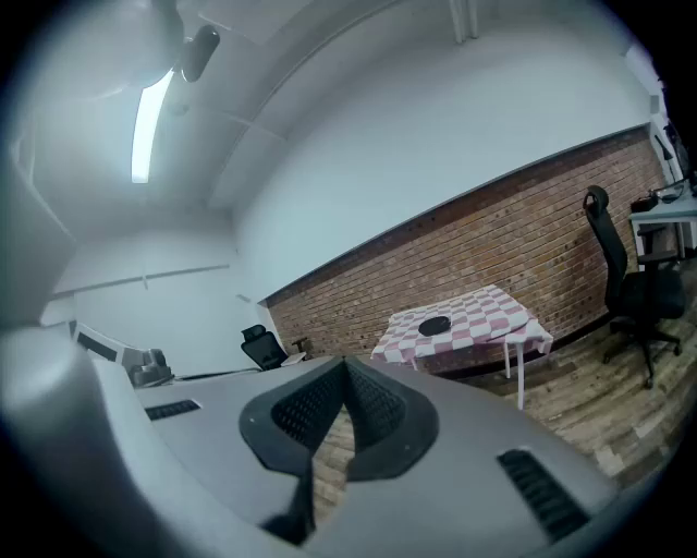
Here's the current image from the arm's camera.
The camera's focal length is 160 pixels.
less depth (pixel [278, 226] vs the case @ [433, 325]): The case @ [433, 325]
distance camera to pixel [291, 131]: 1.6 m
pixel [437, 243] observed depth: 1.2 m
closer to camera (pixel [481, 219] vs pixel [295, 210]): Pixel [481, 219]
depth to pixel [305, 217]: 1.6 m
